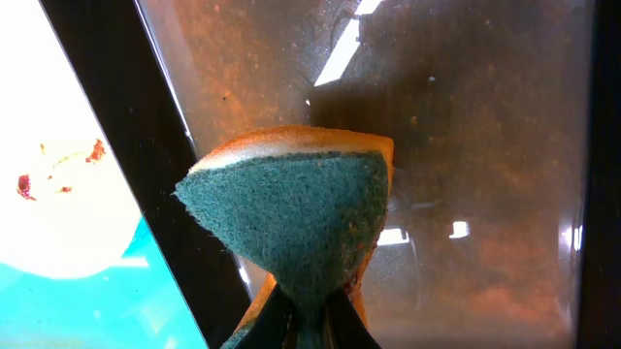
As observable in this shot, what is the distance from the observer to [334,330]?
6.1cm

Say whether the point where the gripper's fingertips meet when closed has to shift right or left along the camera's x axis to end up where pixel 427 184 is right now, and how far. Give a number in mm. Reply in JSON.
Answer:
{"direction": "right", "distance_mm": 53}

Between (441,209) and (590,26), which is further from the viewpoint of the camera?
(441,209)

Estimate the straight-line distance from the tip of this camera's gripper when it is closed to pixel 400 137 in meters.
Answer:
0.07

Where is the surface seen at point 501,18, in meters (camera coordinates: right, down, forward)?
(0.068, -0.054, 0.110)

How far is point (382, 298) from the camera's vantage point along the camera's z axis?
17.0cm

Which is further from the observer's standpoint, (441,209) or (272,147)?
(441,209)

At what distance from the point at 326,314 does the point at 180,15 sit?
0.439 ft

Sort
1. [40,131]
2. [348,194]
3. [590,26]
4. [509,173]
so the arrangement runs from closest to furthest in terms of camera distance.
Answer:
[348,194]
[590,26]
[509,173]
[40,131]

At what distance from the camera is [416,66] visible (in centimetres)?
12.2

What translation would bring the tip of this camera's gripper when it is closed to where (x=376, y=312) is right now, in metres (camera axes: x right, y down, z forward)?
(0.039, 0.043, 0.080)

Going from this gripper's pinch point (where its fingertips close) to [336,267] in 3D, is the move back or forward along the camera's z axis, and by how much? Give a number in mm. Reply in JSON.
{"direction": "back", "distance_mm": 20}

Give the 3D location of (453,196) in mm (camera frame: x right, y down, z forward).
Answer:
(65, 10, 139)

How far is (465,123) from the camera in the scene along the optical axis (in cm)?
12.6

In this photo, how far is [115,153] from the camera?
5.14 inches

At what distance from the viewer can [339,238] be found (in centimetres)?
7.3

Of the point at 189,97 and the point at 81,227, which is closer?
the point at 189,97

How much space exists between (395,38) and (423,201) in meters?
0.07

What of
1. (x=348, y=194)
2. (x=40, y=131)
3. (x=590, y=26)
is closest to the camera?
(x=348, y=194)

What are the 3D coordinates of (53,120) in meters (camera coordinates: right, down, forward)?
(-0.142, -0.030, 0.175)

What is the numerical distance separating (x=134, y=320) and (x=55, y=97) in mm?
166

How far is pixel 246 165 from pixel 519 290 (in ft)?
0.49

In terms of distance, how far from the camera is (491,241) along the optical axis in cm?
14.3

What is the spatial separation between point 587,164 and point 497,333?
0.315 ft

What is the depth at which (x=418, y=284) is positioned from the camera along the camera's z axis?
0.16 meters

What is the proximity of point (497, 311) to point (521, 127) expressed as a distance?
3.71 inches

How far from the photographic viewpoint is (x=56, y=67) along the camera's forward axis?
16.0 cm
